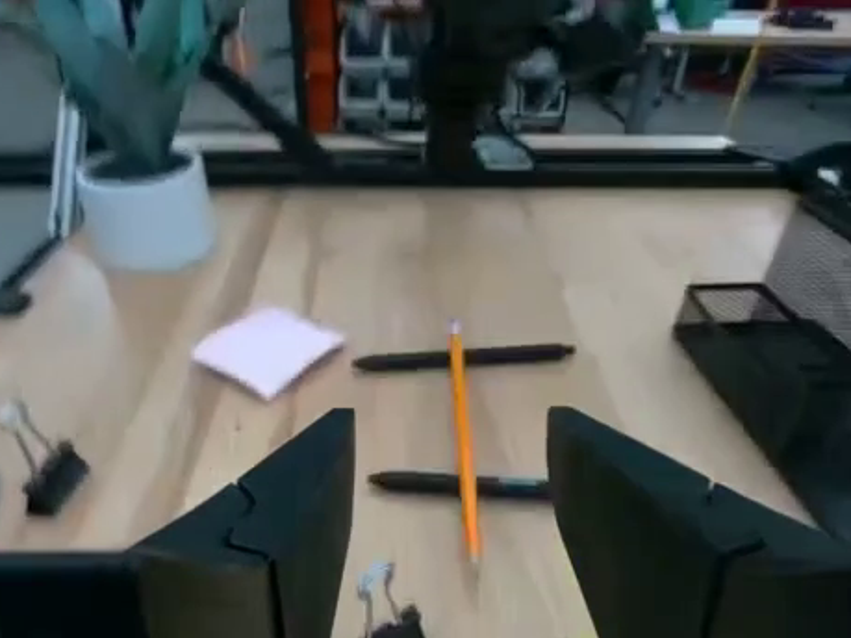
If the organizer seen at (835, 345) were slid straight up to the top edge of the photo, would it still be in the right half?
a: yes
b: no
a
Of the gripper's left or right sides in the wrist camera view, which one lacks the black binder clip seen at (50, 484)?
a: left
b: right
b
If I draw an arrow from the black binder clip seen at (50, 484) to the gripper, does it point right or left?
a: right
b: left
a
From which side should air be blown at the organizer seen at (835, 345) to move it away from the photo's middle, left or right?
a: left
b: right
a
